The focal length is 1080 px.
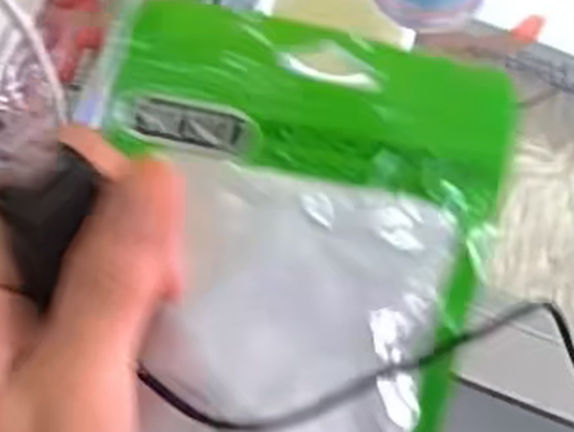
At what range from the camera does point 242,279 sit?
0.279m

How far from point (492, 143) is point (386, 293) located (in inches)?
1.85

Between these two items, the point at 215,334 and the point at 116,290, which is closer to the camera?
the point at 116,290

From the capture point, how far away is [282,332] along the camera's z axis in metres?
0.284

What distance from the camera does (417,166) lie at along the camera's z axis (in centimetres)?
27.4

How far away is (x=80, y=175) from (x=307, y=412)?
0.093 meters

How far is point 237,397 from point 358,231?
55 mm

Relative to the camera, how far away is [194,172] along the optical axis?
0.272m

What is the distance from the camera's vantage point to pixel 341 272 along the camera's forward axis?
0.281m

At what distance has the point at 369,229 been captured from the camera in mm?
278

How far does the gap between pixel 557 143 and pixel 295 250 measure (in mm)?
403

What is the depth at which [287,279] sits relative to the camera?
0.280 meters

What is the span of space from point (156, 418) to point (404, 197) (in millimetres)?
91

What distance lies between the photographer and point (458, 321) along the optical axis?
0.286 meters

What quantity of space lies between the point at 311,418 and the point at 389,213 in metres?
0.060

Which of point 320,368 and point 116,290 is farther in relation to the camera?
point 320,368

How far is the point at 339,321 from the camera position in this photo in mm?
284

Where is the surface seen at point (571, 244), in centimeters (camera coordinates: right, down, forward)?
(16.3, 1.6, 61.9)

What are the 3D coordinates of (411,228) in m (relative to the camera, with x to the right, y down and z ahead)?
(0.032, 0.003, 0.278)

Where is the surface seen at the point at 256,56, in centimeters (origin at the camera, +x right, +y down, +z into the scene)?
(-0.8, -4.0, 27.3)

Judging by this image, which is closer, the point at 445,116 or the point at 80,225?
the point at 80,225
